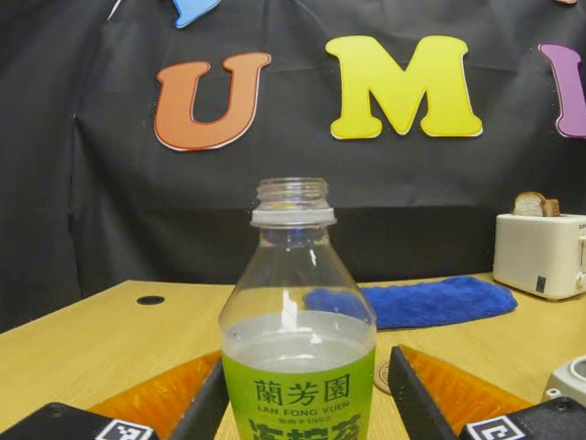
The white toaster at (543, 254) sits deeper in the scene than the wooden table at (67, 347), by 12 cm.
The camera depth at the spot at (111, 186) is 73 cm.
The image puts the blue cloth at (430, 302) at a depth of 43 cm.
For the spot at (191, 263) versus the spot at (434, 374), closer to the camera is the spot at (434, 374).
